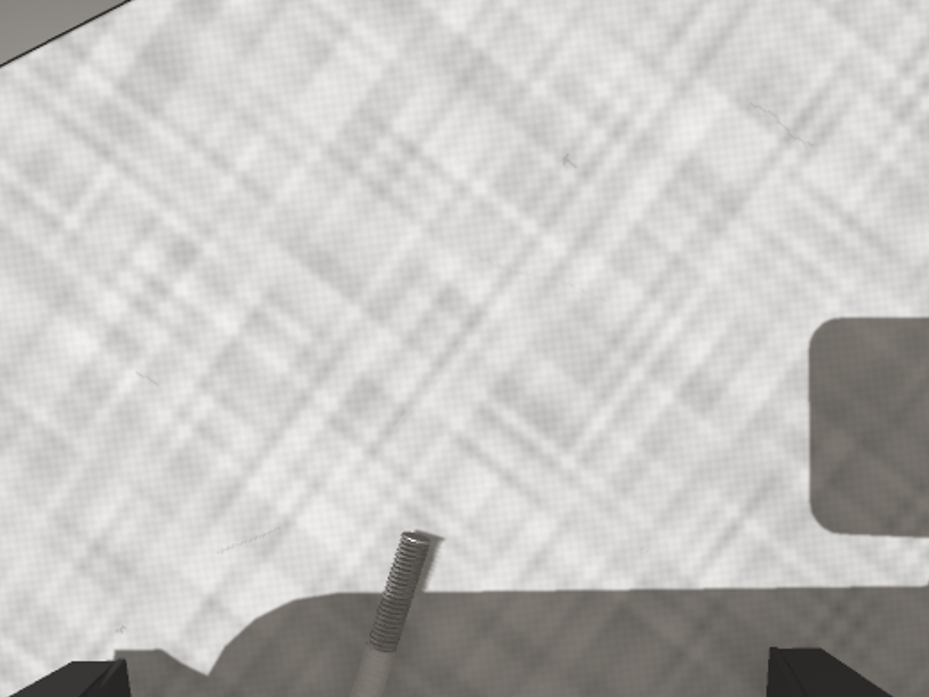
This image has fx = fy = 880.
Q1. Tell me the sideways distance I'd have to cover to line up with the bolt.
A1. Left: 0.009 m.

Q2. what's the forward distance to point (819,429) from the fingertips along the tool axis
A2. ~0.009 m.

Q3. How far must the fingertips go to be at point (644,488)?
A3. ~0.036 m.

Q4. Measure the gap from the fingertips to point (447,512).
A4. ~0.022 m.

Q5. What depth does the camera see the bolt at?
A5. ~0.112 m.

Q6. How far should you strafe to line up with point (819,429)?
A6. Right: 0.048 m.

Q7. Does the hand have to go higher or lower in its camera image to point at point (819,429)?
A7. Up.

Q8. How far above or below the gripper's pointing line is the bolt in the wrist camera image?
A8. Up: 0.007 m.

